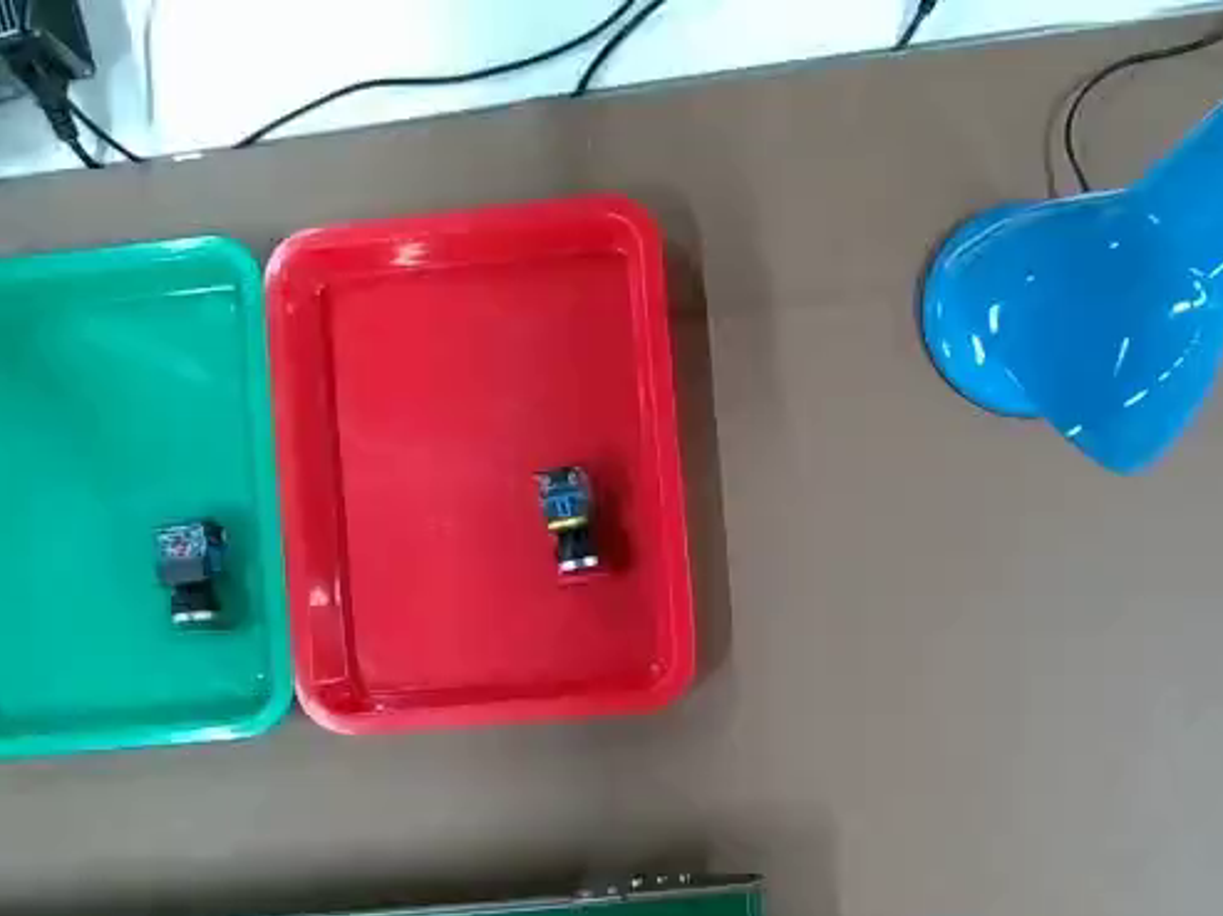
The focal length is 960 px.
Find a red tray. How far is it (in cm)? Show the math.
Position in the image: (462, 353)
Edge pixels: (459, 214), (500, 722)
Size in the image = sqrt((500 - 459)^2 + (722 - 214)^2) = 510 px
True size ≈ 32.9 cm
Depth = focal length * true size / size in the image = 960 * 32.9 / 510 = 61.9 cm
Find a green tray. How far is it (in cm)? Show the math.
Position in the image: (93, 408)
Edge pixels: (68, 254), (107, 749)
Size in the image = sqrt((107 - 68)^2 + (749 - 254)^2) = 497 px
True size ≈ 33.2 cm
Depth = focal length * true size / size in the image = 960 * 33.2 / 497 = 64.1 cm
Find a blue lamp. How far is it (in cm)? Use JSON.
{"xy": [1080, 311], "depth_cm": 32.8}
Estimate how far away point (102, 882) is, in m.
0.661
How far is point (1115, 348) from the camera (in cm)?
32.7
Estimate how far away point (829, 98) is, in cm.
63.9
